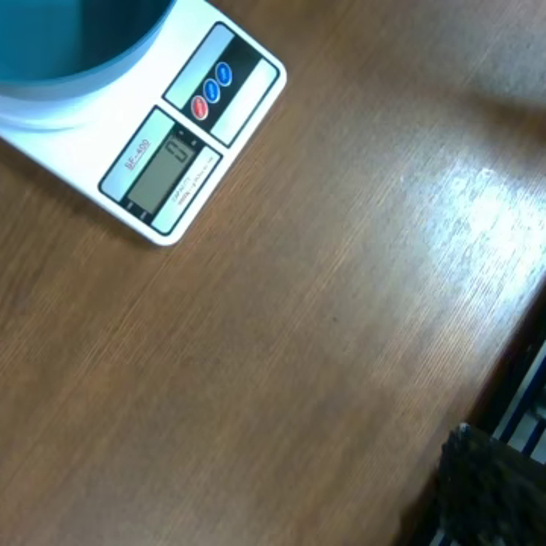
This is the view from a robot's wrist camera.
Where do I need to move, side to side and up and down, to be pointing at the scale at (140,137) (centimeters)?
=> 5.2 to the left / 1.1 up
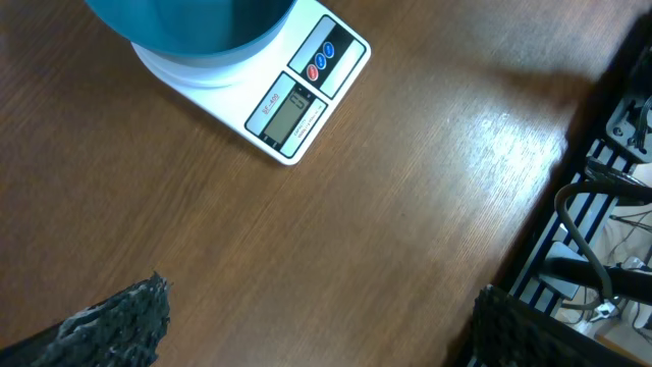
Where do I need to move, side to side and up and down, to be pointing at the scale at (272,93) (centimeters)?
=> 5.2 to the left / 1.0 up
